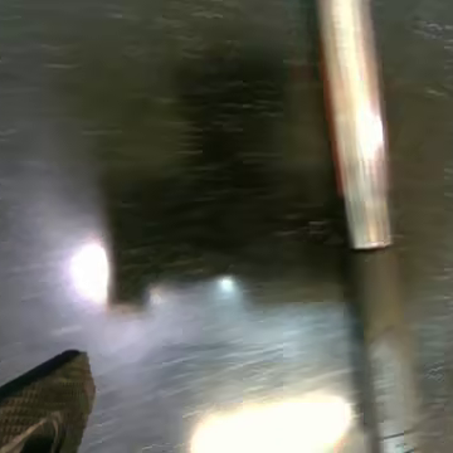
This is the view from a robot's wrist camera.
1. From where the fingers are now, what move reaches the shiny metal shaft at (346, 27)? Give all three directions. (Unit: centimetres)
2.0 right, then 6.9 up, then 7.8 forward
